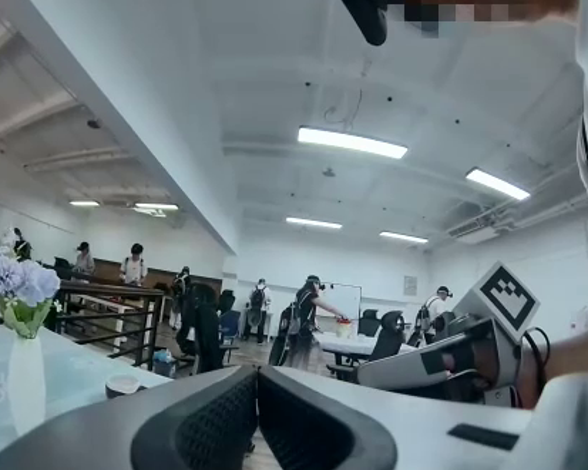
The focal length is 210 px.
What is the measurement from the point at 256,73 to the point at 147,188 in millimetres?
3928

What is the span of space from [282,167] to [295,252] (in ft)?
8.169

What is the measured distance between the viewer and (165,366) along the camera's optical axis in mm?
1702

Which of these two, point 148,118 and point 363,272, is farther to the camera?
point 363,272

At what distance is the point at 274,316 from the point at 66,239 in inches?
242.27

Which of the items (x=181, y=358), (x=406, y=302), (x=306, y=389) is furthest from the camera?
(x=406, y=302)

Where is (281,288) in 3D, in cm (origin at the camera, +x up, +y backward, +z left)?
(-136.4, -539.0, 31.0)

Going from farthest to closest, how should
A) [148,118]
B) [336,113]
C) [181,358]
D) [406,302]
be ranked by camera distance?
1. [406,302]
2. [336,113]
3. [181,358]
4. [148,118]

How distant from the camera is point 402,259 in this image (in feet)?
19.869

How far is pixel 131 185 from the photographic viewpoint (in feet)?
14.389

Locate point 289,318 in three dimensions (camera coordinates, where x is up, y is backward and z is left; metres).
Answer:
(-1.045, -2.587, 0.035)

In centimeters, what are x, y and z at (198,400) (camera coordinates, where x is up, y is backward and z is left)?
(-5.9, -5.8, 3.2)

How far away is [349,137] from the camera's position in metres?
2.291

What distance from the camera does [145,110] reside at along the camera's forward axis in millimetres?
1400

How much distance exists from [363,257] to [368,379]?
6.057 m

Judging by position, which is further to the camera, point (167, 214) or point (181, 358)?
point (167, 214)

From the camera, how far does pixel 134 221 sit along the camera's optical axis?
4913 millimetres

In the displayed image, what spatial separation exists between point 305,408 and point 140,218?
6.463 meters

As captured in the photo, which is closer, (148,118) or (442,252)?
(148,118)

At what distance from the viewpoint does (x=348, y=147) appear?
2421 mm

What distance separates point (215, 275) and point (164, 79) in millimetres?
4462

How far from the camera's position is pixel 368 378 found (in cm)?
16.3

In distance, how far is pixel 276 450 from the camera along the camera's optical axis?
0.073 metres
